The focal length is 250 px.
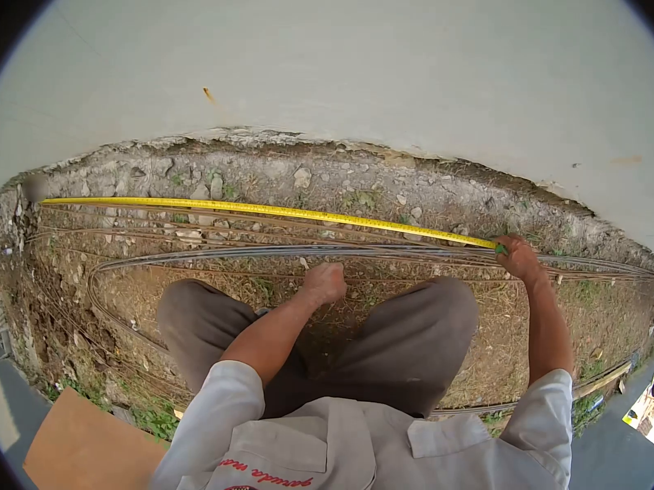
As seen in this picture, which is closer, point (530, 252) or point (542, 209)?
point (530, 252)

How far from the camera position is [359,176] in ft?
2.21

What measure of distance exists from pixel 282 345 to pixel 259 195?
461 millimetres

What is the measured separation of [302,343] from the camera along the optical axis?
0.70 meters

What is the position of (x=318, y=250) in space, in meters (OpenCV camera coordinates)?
(-0.024, 0.015, 0.692)

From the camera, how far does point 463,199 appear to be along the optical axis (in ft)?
2.18

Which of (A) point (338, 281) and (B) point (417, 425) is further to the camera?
(A) point (338, 281)

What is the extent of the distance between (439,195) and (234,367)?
2.155 ft

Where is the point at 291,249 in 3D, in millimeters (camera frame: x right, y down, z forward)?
(-98, 13, 697)

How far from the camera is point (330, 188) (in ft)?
2.24

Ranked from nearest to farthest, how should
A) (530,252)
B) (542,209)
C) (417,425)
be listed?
1. (417,425)
2. (530,252)
3. (542,209)

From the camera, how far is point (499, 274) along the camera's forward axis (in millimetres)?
689

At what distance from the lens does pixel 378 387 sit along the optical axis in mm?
366

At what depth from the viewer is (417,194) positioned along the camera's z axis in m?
0.67

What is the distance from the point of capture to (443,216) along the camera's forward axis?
2.217 ft

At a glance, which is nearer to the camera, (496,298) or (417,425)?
(417,425)

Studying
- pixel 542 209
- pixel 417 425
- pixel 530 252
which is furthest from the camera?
pixel 542 209

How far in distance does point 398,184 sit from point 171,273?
29.33 inches

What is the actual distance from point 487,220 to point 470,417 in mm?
632

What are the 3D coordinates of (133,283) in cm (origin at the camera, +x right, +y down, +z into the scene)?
(-70.4, 12.6, 70.7)

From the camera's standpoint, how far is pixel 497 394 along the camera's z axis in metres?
0.70

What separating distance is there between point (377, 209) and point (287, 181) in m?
0.26

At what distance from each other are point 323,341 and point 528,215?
801 millimetres
